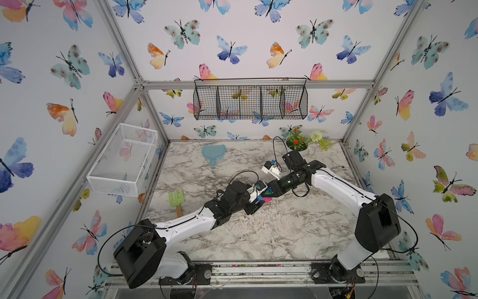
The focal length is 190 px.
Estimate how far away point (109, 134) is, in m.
0.708
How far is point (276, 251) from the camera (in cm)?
81.5
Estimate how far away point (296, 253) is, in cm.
80.9
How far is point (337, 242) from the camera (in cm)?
83.5
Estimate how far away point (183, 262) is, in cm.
62.2
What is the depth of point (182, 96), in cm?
102.0
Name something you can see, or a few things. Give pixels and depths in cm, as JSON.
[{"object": "aluminium front rail", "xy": [263, 274], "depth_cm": 76.2}]
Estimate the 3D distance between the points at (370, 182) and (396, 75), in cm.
54.7
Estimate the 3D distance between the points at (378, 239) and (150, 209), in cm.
93.2
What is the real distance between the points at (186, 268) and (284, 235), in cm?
43.4
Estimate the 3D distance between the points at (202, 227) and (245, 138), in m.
0.809
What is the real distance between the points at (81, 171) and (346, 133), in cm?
133.4
